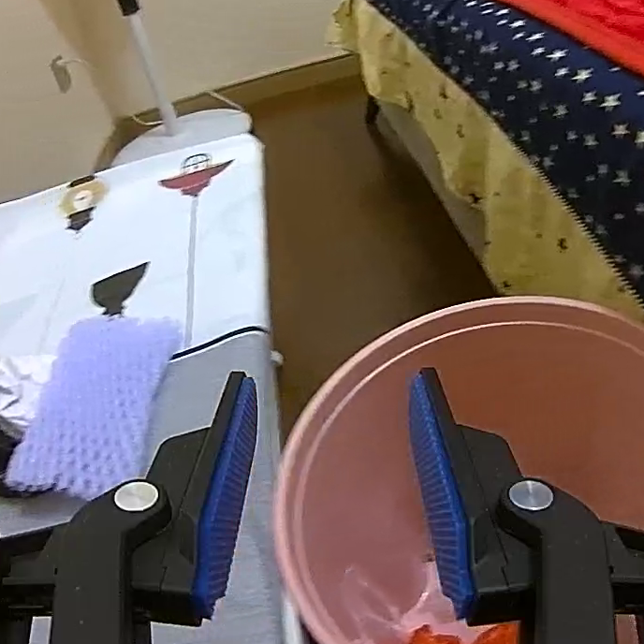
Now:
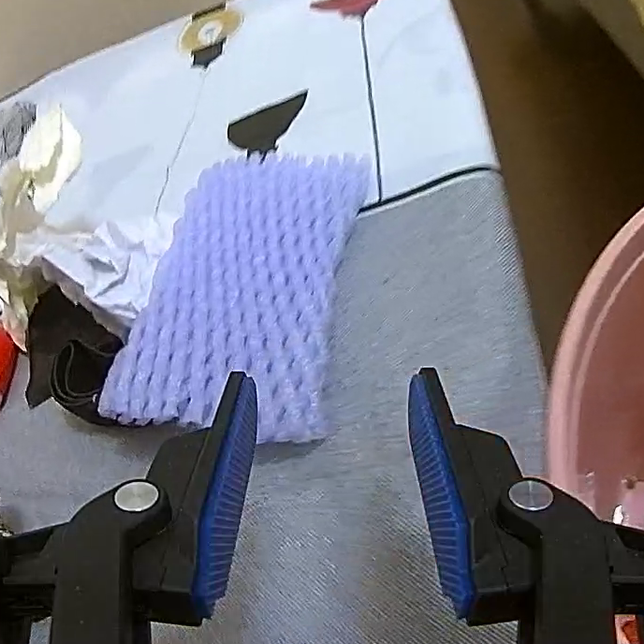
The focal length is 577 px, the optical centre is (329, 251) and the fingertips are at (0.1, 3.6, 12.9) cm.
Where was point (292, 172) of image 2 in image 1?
[129, 329]
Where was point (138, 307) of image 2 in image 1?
[28, 418]
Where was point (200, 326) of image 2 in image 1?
[68, 430]
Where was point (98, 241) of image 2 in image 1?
[0, 372]
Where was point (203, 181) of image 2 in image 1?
[71, 332]
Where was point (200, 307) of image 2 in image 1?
[68, 418]
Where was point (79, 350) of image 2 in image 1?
out of view
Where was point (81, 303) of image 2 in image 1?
out of view
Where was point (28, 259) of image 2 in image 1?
out of view
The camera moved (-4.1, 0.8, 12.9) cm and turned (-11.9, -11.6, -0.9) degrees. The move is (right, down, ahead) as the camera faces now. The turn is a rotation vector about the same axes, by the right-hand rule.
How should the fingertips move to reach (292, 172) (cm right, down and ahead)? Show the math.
Match in image 1: (129, 329)
Lens distortion: too large to triangulate
Depth ≈ 25.8 cm
Right of the camera = (x - centre x) * depth / focal length = (292 - 329) * 25.8 / 577 = -1.7 cm
Down from the camera = (y - centre y) * depth / focal length = (172 - 251) * 25.8 / 577 = -3.5 cm
Offset = (right, down, depth) - fingertips = (-1.7, -3.5, 25.8) - (0.1, 3.6, 12.9) = (-1.8, -7.1, 12.9) cm
Between the fingers? no
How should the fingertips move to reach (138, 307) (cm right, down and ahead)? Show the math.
Match in image 1: (28, 418)
Lens distortion: too large to triangulate
Depth ≈ 23.0 cm
Right of the camera ≈ -7.9 cm
Down from the camera ≈ 2.3 cm
Offset = (right, down, depth) - fingertips = (-7.9, 2.3, 23.0) - (0.1, 3.6, 12.9) = (-8.0, -1.3, 10.1) cm
Between the fingers? no
